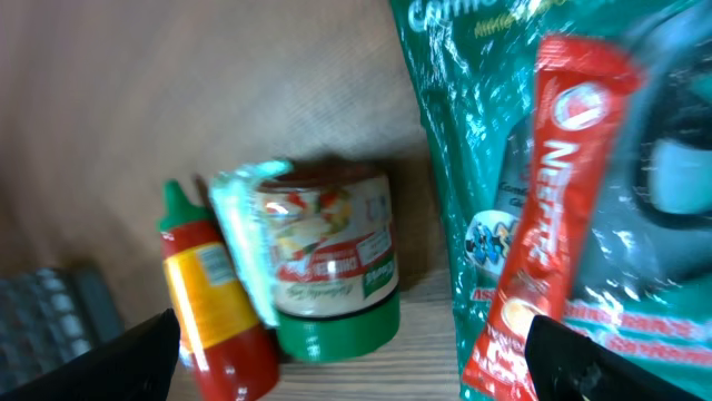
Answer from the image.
Q1. Which way, left or right, would the orange-and-white packet at (586, 72) travel in the picture if someone kicked it straight at the bottle at (228, 352)? Return JSON.
A1. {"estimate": "left"}

Q2. Which side of the orange-and-white packet at (586, 72), right or left as the camera sees it, would you poke so that it slides farther from the bottle at (228, 352)? Return JSON.
A2. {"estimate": "left"}

Q3. If you stood where the camera is, facing the same way, which way, right or left, would you turn your head to look straight at the package at (636, 306)? Return JSON.
A3. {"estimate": "right"}

Q4. Is the claim 'the package at (636, 306) is not on the left side of the photo' correct? Return JSON.
A4. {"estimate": "yes"}

Q5. For a time-of-flight sensor at the lens, would the bottle at (228, 352) or the package at (636, 306) return its echo later? Answer the bottle at (228, 352) or the package at (636, 306). Return JSON.
A5. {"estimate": "the bottle"}

Q6. Suppose scene points in front of the lens get negative z values. Which object's z is the maximum of the two, the package at (636, 306) or the bottle at (228, 352)? Return JSON.
A6. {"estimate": "the package"}

